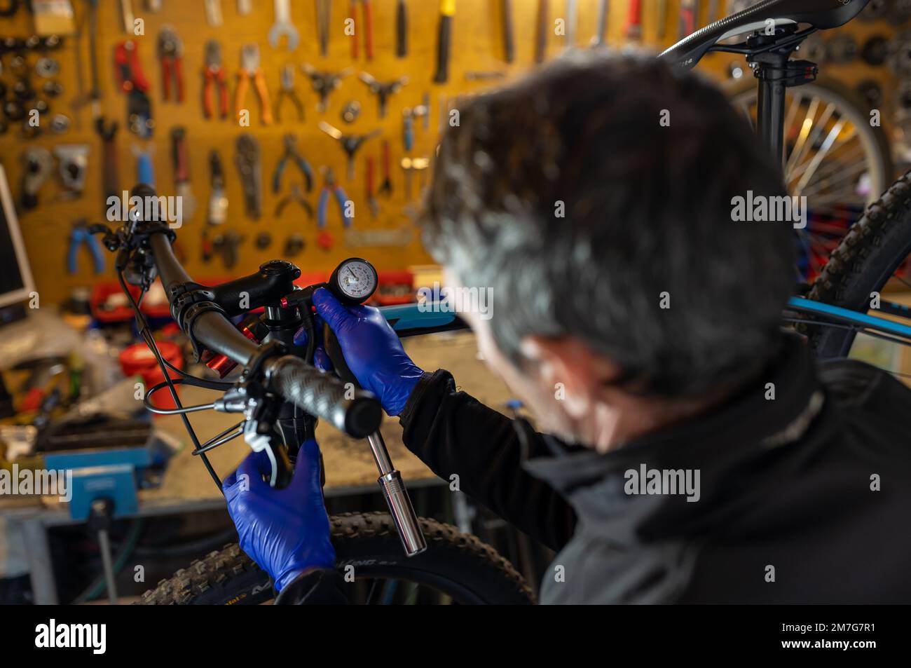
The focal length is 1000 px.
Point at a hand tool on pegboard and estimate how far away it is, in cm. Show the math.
Location: (134, 87)
Endpoints: (124, 40), (145, 137)
Span in pixels = sqrt((145 - 124)^2 + (137 - 40)^2) = 99 px
Real span ≈ 24.7 cm
Distance from the camera = focal length * real span / span in pixels = 1000 * 24.7 / 99 = 249.5 cm
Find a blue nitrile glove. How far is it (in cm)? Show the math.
Location: (281, 516)
Endpoints: (261, 453), (299, 573)
Span in pixels = sqrt((299 - 261)^2 + (573 - 453)^2) = 126 px
Real span ≈ 12.4 cm
Distance from the camera = focal length * real span / span in pixels = 1000 * 12.4 / 126 = 98.4 cm
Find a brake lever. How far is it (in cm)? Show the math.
Location: (260, 427)
Endpoints: (237, 385), (289, 482)
Span in pixels = sqrt((289 - 237)^2 + (482 - 385)^2) = 110 px
Real span ≈ 9.7 cm
Distance from the camera = focal length * real span / span in pixels = 1000 * 9.7 / 110 = 88.2 cm
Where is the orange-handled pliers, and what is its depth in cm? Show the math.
Location: (258, 82)
Endpoints: (246, 44), (265, 124)
Span in pixels = sqrt((265 - 246)^2 + (124 - 44)^2) = 82 px
Real span ≈ 20.9 cm
Distance from the camera = focal length * real span / span in pixels = 1000 * 20.9 / 82 = 254.9 cm
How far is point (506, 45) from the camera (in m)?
2.701
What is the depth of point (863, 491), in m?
0.788
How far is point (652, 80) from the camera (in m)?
0.727
